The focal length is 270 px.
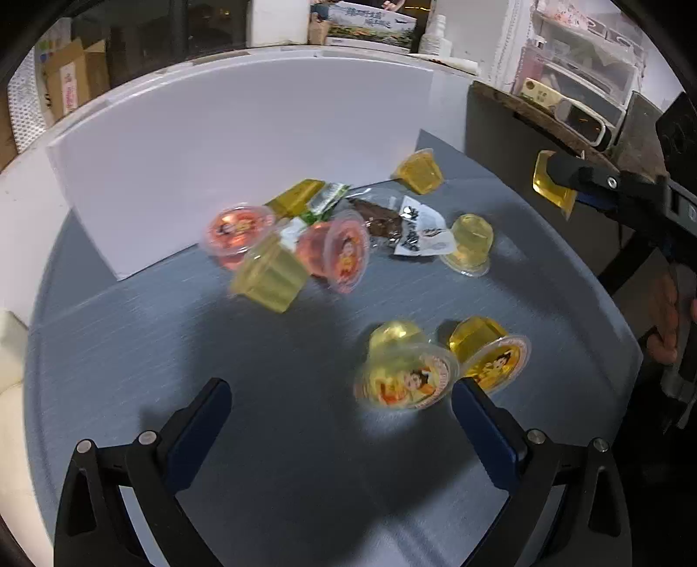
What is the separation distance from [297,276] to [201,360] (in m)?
0.07

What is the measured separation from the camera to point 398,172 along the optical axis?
233 mm

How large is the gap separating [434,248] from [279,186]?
0.390 ft

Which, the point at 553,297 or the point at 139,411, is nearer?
the point at 139,411

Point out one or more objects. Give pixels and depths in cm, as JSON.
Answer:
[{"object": "green wrapper", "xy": [327, 199], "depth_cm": 16.6}, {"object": "blue-grey worktop", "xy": [305, 415], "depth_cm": 11.8}, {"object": "pale yellow cup", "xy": [270, 277], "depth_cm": 13.2}, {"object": "brown packet", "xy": [379, 220], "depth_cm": 18.1}]

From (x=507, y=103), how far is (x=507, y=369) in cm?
61.5

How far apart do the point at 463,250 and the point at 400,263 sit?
4.8 cm

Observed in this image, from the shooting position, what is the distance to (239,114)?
0.12 metres

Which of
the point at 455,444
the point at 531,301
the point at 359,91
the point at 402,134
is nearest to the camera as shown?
the point at 455,444

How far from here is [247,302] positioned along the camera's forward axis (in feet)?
0.49

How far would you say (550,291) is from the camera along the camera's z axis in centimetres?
18.5

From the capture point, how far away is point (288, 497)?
0.310 feet

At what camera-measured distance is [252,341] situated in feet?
0.45

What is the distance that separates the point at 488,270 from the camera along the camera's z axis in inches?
7.38

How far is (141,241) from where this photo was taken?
5.50 inches

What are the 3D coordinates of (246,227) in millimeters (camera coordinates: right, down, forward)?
(-56, -43, 144)

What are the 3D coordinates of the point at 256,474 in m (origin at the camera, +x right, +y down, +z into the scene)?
(-0.039, 0.078, 0.099)

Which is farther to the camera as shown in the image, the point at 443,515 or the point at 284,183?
the point at 284,183
